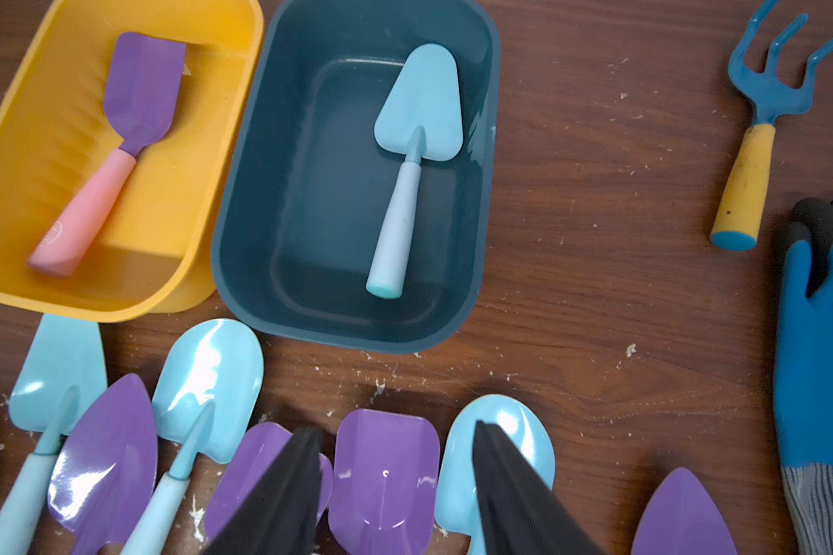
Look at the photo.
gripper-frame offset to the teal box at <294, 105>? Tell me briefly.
It's 8.1 centimetres left, 6.2 centimetres up and 24.5 centimetres forward.
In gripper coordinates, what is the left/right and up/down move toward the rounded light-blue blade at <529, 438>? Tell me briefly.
You'd move 9.3 centimetres right and 11.9 centimetres down.
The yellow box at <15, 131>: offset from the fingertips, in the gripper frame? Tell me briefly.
Move 27.3 centimetres left, 5.0 centimetres up and 19.4 centimetres forward.
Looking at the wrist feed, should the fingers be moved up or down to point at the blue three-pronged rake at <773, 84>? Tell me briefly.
In the picture, up.
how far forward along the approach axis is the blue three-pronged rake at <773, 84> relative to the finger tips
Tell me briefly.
Around 27.6 centimetres forward.
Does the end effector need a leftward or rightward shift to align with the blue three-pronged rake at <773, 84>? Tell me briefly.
The answer is right.
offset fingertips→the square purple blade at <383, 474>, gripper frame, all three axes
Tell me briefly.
Head 0.5 centimetres left, 13.8 centimetres down and 8.1 centimetres forward.
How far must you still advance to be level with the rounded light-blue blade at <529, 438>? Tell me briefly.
About 9.2 centimetres along the axis.
